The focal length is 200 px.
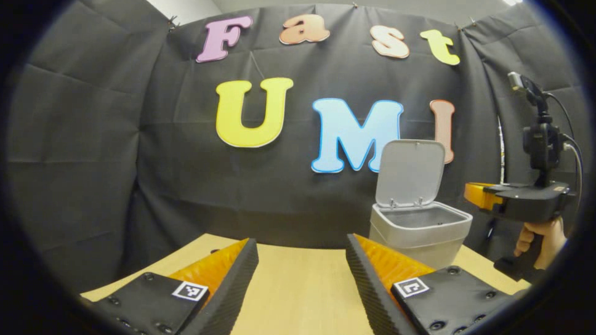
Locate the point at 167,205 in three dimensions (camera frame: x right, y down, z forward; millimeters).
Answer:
(-668, 236, 835)

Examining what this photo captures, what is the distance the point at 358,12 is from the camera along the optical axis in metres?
0.733

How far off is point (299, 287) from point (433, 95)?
107.8cm

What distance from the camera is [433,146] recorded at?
0.495m

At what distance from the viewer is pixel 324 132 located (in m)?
0.777

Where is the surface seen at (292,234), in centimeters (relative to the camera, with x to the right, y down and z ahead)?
(-2.4, 33.1, 81.3)

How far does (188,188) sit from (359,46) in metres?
1.130

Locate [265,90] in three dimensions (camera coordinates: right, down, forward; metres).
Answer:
(-0.140, -0.378, 0.784)

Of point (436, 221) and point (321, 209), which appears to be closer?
point (436, 221)

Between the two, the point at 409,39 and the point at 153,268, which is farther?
the point at 409,39

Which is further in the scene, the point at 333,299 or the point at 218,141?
the point at 218,141

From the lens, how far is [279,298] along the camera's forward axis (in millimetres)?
441

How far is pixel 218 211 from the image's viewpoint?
822mm

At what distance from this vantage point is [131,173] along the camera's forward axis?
2.616 feet

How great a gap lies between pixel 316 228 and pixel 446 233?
0.570 meters

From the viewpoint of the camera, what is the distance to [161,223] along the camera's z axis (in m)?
0.844

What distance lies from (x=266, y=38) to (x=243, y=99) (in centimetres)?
39.5

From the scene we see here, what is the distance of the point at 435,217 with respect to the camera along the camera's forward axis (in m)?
0.465

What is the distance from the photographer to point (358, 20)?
0.737 m

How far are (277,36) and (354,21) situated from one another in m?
0.439

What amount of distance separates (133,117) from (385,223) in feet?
4.106
